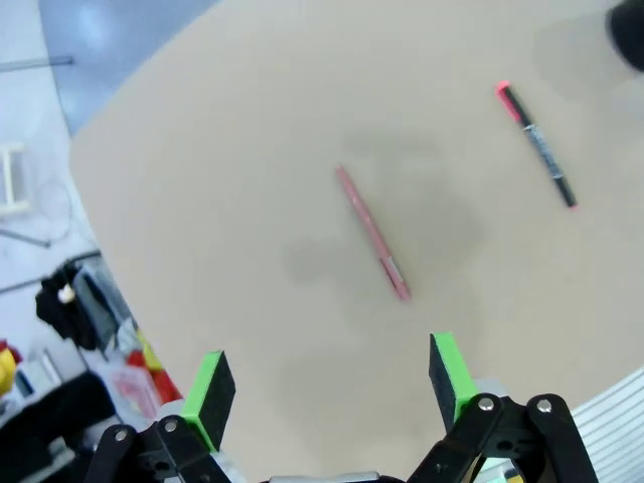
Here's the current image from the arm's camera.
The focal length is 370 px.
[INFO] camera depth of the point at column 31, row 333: 75.9 inches
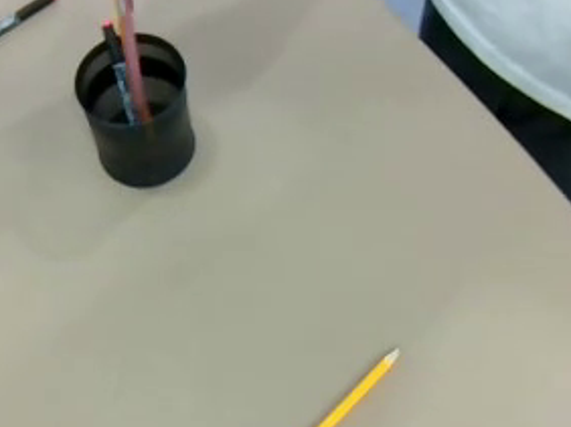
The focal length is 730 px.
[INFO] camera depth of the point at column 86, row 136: 24.0 inches
